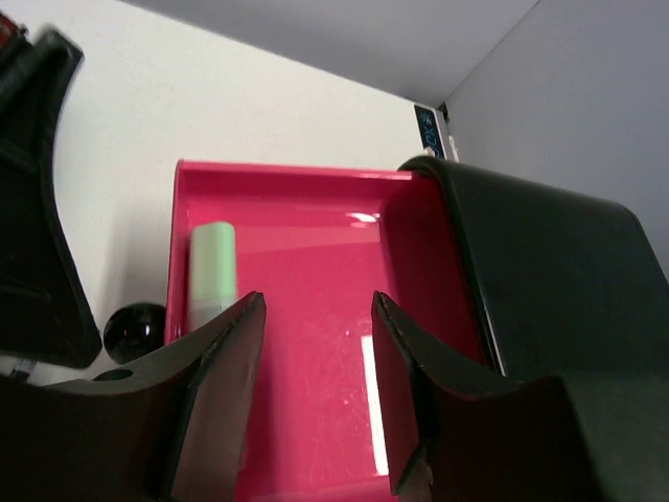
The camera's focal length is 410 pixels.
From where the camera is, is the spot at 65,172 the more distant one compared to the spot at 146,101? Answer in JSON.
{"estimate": false}
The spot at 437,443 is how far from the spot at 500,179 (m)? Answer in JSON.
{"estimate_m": 0.216}
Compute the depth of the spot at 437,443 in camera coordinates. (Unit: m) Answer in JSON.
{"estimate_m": 0.062}
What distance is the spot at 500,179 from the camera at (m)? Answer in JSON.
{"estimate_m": 0.246}
